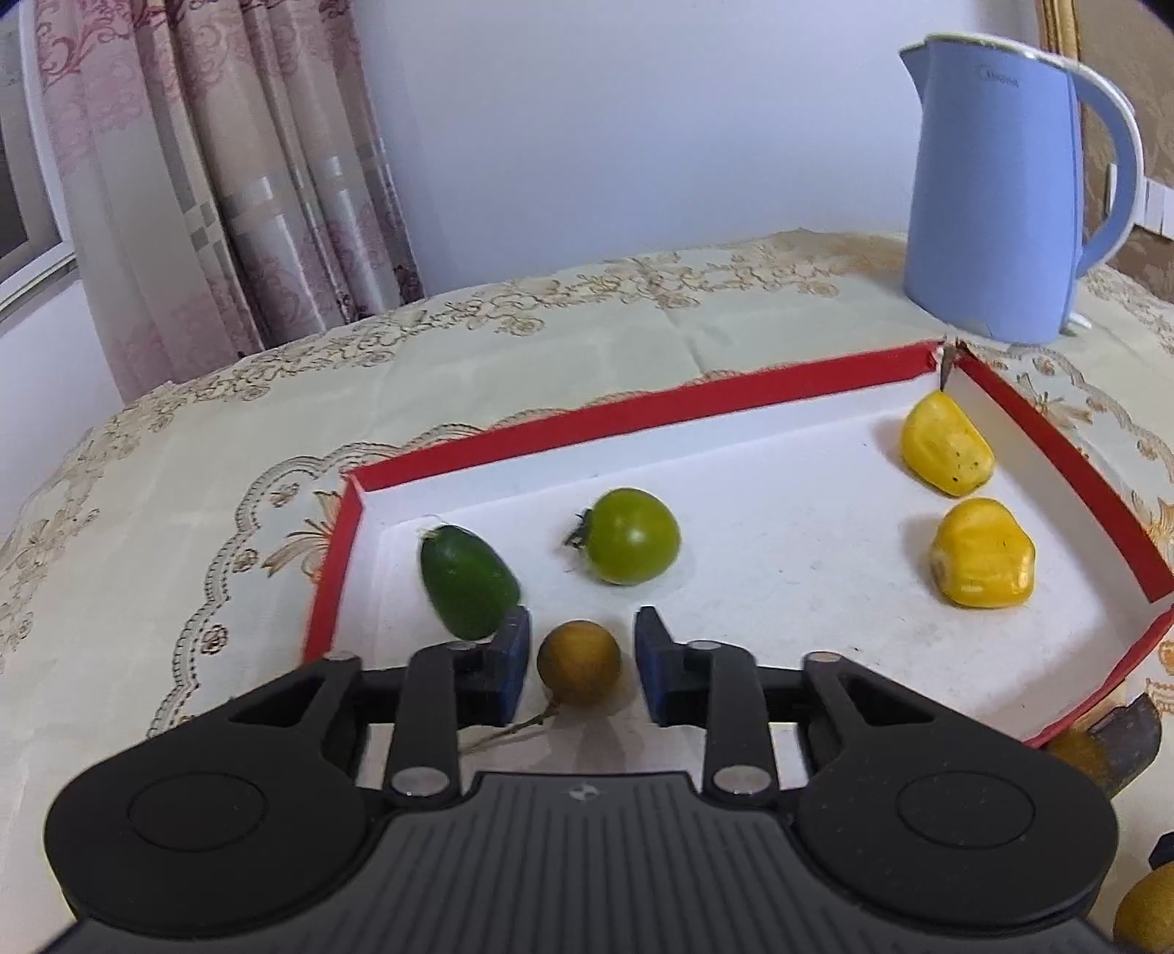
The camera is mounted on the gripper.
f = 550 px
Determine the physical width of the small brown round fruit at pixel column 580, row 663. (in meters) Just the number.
0.026

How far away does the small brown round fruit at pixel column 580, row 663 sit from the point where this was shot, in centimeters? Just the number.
15.9

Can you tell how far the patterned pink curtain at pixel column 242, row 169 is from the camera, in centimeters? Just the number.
59.2

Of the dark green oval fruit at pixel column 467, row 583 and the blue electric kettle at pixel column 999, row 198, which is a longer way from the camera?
blue electric kettle

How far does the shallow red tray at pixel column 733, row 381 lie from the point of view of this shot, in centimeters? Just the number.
24.5

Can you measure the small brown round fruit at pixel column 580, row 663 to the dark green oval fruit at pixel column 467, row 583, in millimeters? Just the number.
51

